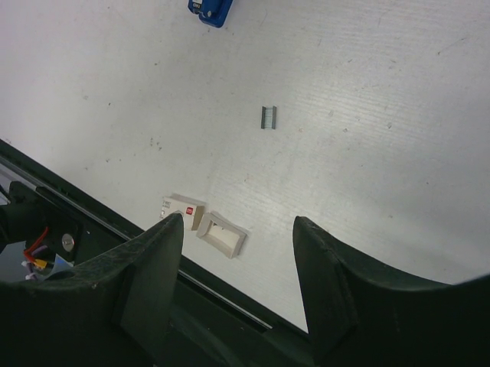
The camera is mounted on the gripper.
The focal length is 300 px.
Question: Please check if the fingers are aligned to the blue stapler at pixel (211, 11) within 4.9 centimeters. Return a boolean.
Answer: True

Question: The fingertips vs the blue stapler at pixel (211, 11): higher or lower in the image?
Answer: Lower

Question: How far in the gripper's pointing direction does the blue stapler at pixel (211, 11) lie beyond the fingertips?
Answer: About 26.5 centimeters

